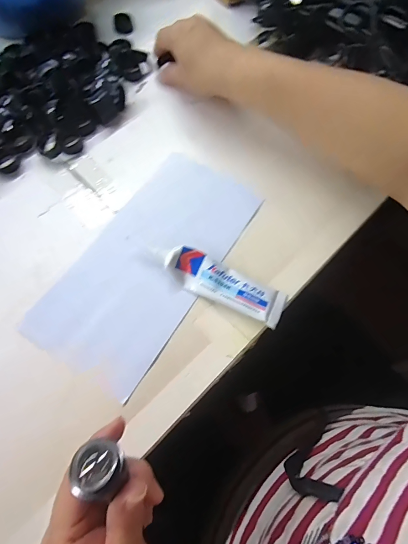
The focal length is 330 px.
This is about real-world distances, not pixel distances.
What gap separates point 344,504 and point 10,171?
42.7 cm

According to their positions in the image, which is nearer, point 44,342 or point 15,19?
point 44,342

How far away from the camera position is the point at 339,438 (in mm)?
340

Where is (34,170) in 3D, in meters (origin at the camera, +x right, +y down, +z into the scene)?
(-0.182, -0.109, 0.351)

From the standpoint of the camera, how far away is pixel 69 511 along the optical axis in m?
0.186

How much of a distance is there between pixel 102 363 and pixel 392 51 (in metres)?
0.455

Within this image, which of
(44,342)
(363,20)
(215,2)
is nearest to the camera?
(44,342)

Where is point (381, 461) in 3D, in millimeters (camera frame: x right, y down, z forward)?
(132, 141, 244)

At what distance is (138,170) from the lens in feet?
1.176

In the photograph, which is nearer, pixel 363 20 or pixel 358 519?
pixel 358 519

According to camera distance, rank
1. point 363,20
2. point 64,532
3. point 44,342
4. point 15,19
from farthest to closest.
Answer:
point 15,19 > point 363,20 > point 44,342 > point 64,532

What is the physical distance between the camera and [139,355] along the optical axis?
0.918 ft

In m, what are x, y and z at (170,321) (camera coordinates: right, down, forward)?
(-0.030, 0.044, 0.290)

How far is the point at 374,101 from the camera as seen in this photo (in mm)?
262

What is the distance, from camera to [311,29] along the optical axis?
1.340ft

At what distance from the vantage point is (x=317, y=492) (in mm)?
271

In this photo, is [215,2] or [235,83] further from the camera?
[215,2]

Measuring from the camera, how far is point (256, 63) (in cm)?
29.9

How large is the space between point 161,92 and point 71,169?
0.148 m

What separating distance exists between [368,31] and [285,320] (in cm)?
40.7

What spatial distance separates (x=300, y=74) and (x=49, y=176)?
0.265m

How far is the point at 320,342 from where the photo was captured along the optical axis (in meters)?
0.554

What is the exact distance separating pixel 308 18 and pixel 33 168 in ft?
1.222
